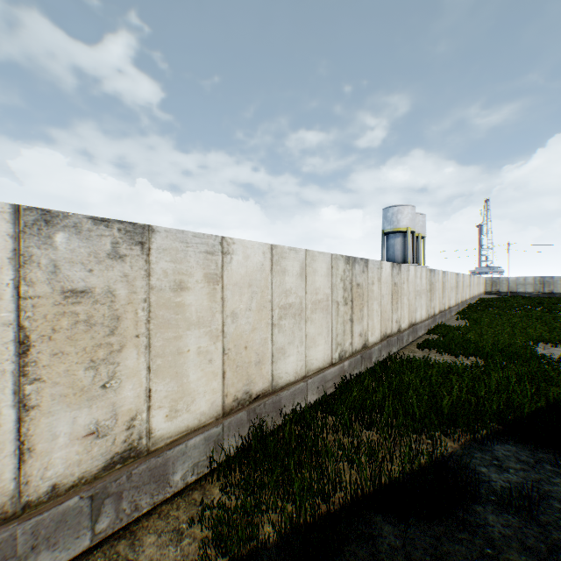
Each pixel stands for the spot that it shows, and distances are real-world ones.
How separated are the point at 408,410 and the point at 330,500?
3341mm

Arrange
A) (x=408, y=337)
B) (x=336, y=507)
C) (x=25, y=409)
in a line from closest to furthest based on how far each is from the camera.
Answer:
(x=25, y=409), (x=336, y=507), (x=408, y=337)

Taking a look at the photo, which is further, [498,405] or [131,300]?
[498,405]

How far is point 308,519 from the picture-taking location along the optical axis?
3623mm

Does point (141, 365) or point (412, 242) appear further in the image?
point (412, 242)

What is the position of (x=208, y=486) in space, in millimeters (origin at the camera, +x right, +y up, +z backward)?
(-1086, -3086, -4211)

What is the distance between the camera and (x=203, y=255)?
428cm

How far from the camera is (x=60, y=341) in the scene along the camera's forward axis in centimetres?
291

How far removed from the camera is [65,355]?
9.64ft

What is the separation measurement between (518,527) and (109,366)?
5393 mm

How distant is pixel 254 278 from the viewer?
514 centimetres

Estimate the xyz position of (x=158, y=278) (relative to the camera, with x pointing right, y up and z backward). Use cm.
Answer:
(-162, 3, -372)

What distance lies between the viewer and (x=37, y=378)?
276cm

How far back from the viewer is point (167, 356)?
383cm

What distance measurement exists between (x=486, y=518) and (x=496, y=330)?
47.4 ft

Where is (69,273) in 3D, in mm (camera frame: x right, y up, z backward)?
(-2231, 79, -2969)

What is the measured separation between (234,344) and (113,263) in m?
2.28

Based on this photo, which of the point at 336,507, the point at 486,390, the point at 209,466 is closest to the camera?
the point at 336,507

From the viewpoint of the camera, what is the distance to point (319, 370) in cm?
691

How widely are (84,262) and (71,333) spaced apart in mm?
770

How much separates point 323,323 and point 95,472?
516 centimetres

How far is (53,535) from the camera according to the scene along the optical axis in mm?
2830

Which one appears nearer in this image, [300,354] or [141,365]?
[141,365]
